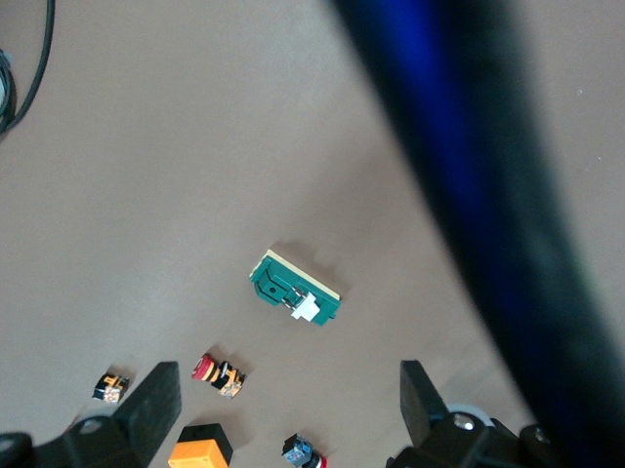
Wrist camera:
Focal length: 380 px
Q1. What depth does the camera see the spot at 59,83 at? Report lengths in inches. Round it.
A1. About 17 in

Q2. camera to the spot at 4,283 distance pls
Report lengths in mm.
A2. About 558 mm

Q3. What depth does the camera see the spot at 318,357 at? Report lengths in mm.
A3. About 572 mm

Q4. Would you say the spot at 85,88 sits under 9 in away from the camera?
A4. No

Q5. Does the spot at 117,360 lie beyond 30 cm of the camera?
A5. Yes

